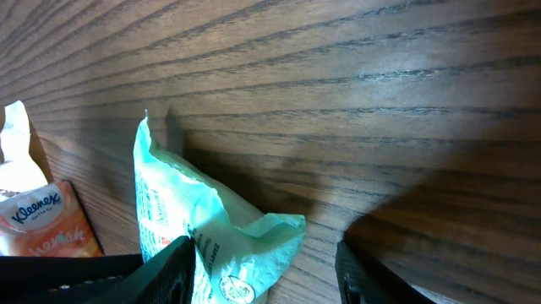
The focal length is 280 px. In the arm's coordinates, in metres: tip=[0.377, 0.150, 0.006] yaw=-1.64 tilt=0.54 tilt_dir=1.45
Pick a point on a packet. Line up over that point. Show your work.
Packet: pixel (248, 241)
Where the gripper would land: (267, 251)
Gap right in the image ≈ -0.003 m
Gap up in the image ≈ 0.008 m
Image right, in the arm's axes = (cos(yaw), sin(yaw)) = (cos(-1.64), sin(-1.64)) = (-0.069, -0.998)
Image up, in the arm's axes = (-sin(yaw), cos(yaw)) = (0.998, -0.069)
Move = gap right × image right + gap up × image up = -0.003 × (-0.069, -0.998) + 0.008 × (0.998, -0.069) = (0.008, 0.002) m
Goal = tip + move = (0.377, 0.150) + (0.008, 0.002) = (0.385, 0.152) m
Distance to move = √(0.008² + 0.002²) = 0.008 m
Lined up before moving (within 0.02 m)? 0.008 < 0.02, so yes
